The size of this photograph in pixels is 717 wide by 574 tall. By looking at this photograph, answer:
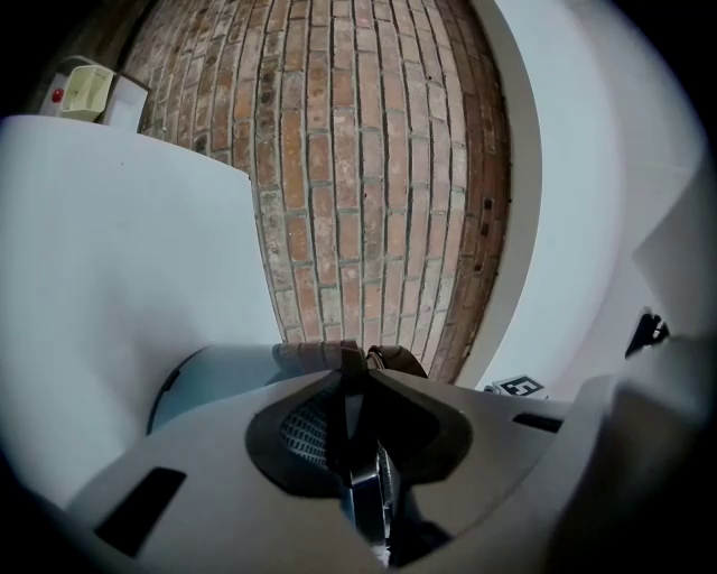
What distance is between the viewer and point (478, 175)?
0.35m

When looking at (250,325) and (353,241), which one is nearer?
(250,325)

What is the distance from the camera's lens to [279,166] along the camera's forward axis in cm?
29.9

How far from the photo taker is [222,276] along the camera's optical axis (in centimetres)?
22.1

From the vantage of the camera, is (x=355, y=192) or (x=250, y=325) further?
(x=355, y=192)

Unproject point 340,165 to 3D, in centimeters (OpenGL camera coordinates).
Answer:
(-2.8, 25.8, -31.6)

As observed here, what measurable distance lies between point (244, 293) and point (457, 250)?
1.726ft

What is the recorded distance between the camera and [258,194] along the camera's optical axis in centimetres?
31.4

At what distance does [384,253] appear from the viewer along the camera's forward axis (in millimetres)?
405

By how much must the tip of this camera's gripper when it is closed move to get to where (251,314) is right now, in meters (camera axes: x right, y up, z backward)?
(-0.208, -0.002, -0.194)

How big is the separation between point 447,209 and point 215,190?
48.6cm

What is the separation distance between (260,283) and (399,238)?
13.46 inches

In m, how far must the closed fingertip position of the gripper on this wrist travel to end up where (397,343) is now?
0.45

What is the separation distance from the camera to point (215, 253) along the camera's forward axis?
8.08 inches

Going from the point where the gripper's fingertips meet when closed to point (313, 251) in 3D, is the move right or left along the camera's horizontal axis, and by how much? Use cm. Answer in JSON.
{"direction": "left", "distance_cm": 10.0}

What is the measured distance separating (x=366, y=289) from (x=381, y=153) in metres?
0.33

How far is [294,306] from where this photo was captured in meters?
0.43

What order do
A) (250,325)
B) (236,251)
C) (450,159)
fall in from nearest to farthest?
(236,251), (250,325), (450,159)

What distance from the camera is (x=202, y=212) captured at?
6.64 inches

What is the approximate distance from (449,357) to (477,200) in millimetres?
566

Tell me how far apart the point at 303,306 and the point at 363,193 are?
31.2 cm

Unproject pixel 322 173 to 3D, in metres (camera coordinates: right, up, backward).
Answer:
(-0.066, 0.240, -0.318)

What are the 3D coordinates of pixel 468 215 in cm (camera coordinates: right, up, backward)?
(31.6, 19.3, -39.1)

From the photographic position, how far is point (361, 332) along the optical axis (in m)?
0.49

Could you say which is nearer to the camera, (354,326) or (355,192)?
(355,192)

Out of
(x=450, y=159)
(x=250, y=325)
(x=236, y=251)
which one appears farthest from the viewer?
(x=450, y=159)

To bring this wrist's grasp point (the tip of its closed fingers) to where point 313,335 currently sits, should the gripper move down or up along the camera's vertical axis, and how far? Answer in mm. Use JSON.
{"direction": "down", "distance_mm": 89}
